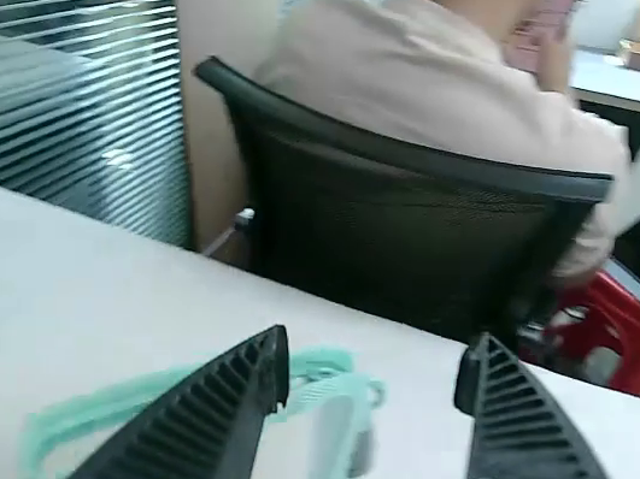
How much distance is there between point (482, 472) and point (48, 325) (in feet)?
1.545

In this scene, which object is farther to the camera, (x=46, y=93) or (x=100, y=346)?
(x=46, y=93)

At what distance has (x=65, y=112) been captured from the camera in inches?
40.91

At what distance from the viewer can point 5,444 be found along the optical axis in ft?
1.233

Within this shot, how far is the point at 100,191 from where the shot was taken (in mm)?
1170

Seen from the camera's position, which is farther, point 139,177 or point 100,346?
point 139,177

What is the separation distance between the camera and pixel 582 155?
0.547 m

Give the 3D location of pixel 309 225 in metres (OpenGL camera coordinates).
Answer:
(-0.013, 0.016, -0.629)

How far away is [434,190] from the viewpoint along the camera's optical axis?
53.3 cm

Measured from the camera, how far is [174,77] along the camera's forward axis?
1297mm

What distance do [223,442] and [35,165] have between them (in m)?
1.050

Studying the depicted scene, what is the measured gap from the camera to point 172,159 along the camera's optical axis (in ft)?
4.517

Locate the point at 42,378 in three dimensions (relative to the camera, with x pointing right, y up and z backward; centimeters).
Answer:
(-21.9, -11.0, -42.6)

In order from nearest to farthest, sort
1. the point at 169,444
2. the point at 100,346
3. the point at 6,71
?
the point at 169,444 → the point at 100,346 → the point at 6,71

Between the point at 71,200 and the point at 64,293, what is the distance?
0.660 metres

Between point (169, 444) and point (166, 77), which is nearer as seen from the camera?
point (169, 444)

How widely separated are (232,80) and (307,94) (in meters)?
0.080

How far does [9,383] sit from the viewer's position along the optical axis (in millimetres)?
417

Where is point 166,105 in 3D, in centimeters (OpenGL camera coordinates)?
(-36.3, 31.8, -130.1)

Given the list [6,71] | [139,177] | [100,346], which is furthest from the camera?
[139,177]

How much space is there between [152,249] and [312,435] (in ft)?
0.908

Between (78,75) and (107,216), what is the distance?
307mm

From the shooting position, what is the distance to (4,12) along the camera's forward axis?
87.0 centimetres
